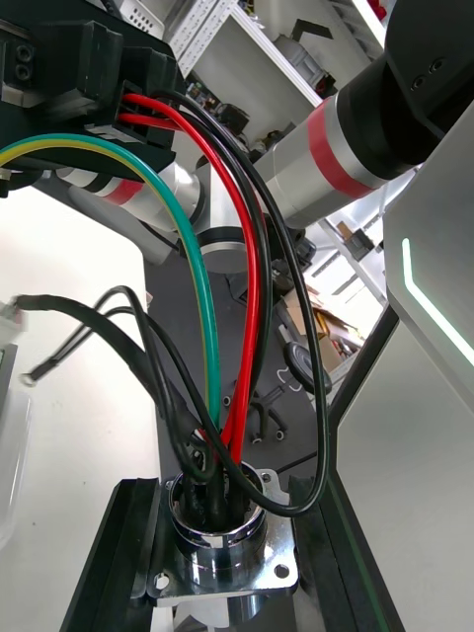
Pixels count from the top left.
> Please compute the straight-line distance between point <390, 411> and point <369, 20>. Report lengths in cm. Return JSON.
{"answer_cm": 266.1}
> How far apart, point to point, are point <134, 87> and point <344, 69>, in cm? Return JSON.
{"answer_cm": 309.0}
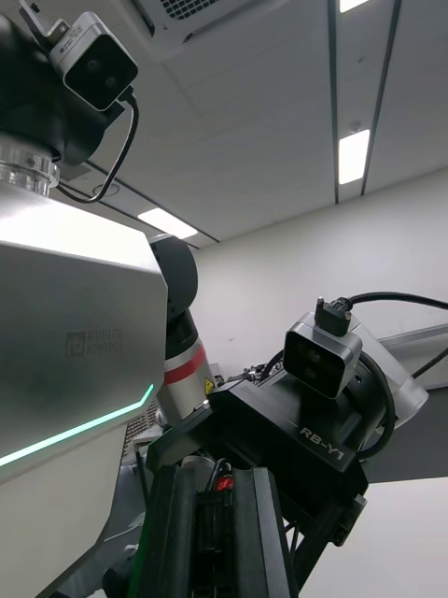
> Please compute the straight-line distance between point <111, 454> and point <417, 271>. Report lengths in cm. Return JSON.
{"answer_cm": 524.1}
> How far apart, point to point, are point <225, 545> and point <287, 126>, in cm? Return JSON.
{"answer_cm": 355.9}
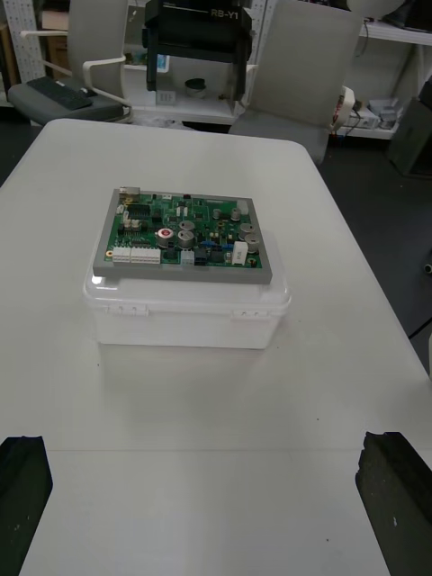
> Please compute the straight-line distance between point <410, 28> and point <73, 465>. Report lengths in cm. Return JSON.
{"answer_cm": 308.3}
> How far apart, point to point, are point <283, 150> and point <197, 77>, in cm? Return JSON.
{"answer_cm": 198.8}
